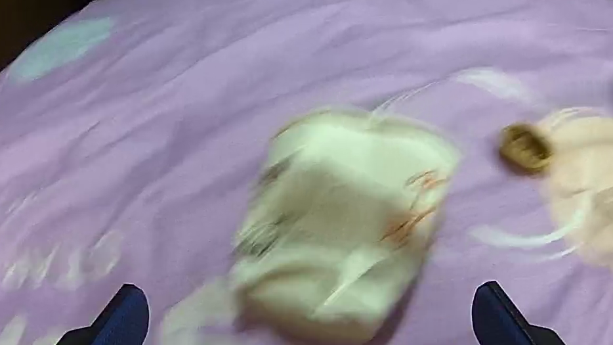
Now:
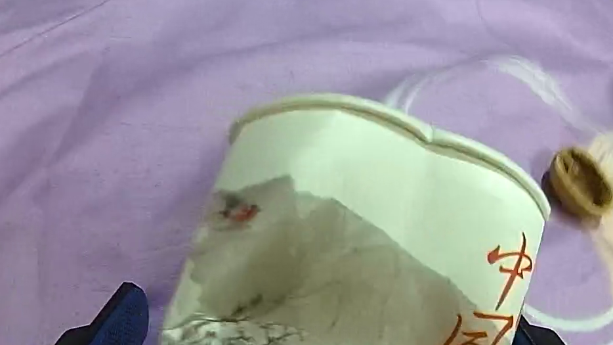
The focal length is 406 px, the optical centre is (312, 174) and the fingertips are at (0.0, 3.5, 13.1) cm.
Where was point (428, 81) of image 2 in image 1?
[407, 96]
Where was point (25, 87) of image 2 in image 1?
[131, 137]
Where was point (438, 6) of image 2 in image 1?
[426, 40]
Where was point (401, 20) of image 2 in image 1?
[397, 55]
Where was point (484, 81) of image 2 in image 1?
[449, 91]
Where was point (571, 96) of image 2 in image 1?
[535, 88]
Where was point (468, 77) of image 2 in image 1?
[437, 89]
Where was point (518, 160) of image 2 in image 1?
[475, 139]
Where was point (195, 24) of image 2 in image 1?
[247, 82]
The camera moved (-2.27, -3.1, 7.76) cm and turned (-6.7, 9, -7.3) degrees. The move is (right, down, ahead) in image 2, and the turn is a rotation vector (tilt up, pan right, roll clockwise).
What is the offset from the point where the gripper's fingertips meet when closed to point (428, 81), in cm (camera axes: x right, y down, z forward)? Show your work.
Same point in image 1: (407, 96)
Lens distortion: small
With the camera's turn undone = (407, 96) rotated by (6.7, -9, 7.3) degrees = (355, 57)
Shift in x = 355 - 428 = -73 px
Pixels from centre = 355 - 312 = 43 px
Depth = (focal length * move right - pixels from centre * move ahead) / shift = (406 * (-2.27) - 43 * 7.76) / (-73) = (-921.62 - 333.68) / (-73) = -1255.3 / (-73) = 17.2 cm
Right of the camera ~ 5.2 cm
Down from the camera ~ -4.2 cm
From the fingertips = (right, down, depth) - fingertips = (5.2, -4.2, 17.2) - (0.0, 3.5, 13.1) = (5.2, -7.7, 4.1) cm
Between the fingers? no
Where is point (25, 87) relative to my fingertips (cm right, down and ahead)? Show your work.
Same point in image 1: (131, 137)
Lens distortion: too large to triangulate
Depth by eye ~ 14.6 cm
Right of the camera ~ -12.9 cm
Down from the camera ~ -3.9 cm
From the fingertips = (right, down, depth) - fingertips = (-12.9, -3.9, 14.6) - (0.0, 3.5, 13.1) = (-12.9, -7.4, 1.5) cm
Between the fingers? no
